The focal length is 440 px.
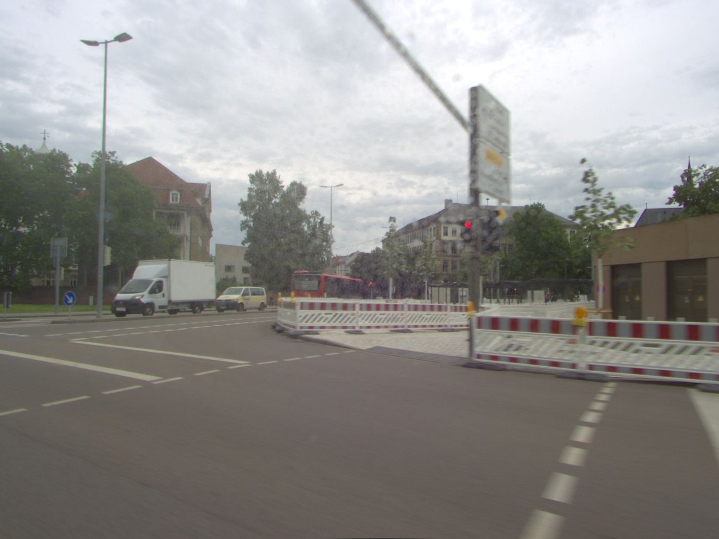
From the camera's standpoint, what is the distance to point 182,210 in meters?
71.0

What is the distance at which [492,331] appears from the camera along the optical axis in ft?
29.3

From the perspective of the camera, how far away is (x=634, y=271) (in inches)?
824

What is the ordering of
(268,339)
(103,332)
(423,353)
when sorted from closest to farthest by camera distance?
(423,353), (268,339), (103,332)

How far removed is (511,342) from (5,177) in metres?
62.5

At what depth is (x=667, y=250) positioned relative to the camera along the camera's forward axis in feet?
62.0

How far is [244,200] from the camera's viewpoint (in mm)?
74825

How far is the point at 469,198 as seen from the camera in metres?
10.3

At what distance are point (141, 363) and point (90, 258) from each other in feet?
182

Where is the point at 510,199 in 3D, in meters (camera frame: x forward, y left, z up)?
(11.15, -3.87, 1.71)

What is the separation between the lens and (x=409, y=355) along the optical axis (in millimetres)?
10935

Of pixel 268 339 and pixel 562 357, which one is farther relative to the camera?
pixel 268 339

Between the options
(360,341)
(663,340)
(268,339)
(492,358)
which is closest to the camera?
(663,340)

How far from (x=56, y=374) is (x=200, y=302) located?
70.9ft

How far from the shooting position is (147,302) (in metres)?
24.8

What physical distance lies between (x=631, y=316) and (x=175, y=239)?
58.8 m

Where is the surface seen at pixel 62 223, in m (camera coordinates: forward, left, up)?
(55.96, 36.31, 5.44)

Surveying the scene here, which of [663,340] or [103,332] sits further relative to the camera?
[103,332]

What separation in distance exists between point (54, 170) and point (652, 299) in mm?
64538

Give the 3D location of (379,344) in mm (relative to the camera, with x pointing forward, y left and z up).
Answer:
(12491, -582, -2046)

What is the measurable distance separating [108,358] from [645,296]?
21291 millimetres

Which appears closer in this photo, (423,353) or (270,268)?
(423,353)

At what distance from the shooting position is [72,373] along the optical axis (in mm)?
7886
